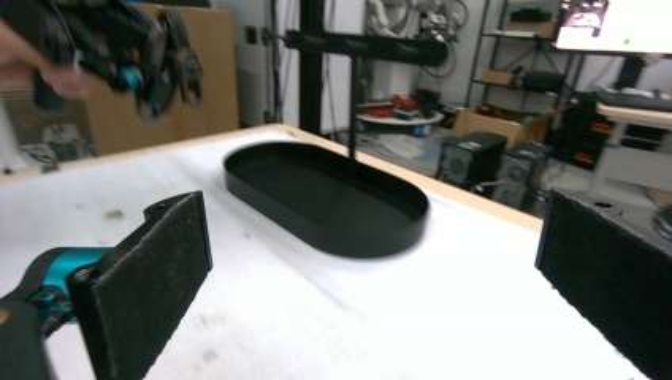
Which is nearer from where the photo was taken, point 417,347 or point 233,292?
point 417,347

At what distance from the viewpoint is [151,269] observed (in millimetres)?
66

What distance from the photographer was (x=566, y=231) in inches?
3.31

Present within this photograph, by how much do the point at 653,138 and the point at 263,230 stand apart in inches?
99.12

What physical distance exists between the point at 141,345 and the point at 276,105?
1.45 m

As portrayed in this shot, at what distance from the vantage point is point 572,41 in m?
1.35

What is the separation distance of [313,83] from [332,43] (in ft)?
3.81

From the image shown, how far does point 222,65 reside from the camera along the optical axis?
2023mm

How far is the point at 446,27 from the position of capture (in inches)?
113.78

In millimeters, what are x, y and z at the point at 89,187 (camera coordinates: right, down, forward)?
(-319, -2, 443)

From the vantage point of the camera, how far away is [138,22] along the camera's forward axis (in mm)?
293

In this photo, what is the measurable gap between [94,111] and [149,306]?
197.4 cm

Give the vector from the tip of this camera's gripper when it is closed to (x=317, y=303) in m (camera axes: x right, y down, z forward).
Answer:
(-0.023, 0.085, 0.165)

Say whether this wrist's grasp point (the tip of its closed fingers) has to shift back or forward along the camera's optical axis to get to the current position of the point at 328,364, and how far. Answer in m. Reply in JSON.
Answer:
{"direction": "forward", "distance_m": 0.115}

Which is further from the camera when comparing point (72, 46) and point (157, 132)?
point (157, 132)

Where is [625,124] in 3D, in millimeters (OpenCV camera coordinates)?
(1141, -257, 1348)

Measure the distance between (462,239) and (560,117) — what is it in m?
2.52

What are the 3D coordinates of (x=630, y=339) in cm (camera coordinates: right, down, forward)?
(5.7, 2.9, 6.6)

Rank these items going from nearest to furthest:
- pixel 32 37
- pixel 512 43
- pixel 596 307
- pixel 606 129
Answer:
pixel 596 307 < pixel 32 37 < pixel 606 129 < pixel 512 43

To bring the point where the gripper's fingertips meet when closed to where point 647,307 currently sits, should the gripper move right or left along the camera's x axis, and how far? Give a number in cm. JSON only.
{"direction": "right", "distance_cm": 4.8}

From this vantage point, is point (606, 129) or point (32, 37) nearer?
point (32, 37)

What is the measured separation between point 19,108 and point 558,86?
330.7cm

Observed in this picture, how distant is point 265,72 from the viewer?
2331mm

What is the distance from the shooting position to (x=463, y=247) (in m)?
0.36

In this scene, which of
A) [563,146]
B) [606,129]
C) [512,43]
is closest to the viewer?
[606,129]

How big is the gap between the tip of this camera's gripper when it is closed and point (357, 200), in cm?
32.5

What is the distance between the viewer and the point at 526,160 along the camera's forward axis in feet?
5.05
